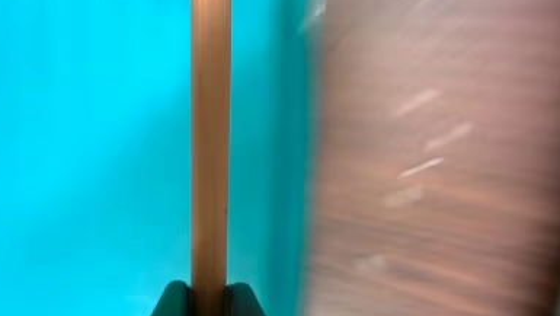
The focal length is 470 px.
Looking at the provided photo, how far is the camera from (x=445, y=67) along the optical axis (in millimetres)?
192

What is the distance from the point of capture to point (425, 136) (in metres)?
0.197

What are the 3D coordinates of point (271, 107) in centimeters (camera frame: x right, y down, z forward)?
(-0.4, -2.1, 19.8)

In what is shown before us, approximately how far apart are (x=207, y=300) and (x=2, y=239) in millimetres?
177

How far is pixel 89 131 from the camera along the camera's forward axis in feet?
0.672

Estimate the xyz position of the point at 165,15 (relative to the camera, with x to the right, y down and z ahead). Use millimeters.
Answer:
(-49, -61, 194)

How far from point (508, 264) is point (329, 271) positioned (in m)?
0.069

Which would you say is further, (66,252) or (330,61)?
(66,252)

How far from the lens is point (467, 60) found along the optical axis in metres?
0.191

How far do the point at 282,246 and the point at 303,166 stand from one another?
36 millimetres

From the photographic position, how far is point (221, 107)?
0.089 m

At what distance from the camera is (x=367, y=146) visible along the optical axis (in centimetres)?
19.9

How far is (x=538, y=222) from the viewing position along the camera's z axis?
199mm

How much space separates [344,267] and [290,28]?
102 millimetres

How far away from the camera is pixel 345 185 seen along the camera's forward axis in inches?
7.97

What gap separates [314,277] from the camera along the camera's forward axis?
0.209m

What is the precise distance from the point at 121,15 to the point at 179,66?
34 mm

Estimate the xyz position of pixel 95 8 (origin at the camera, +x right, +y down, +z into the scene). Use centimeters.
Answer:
(-8.1, -6.6, 19.5)

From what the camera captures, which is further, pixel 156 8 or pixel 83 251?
pixel 83 251

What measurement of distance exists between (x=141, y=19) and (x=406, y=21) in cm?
10.8

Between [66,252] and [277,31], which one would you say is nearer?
[277,31]
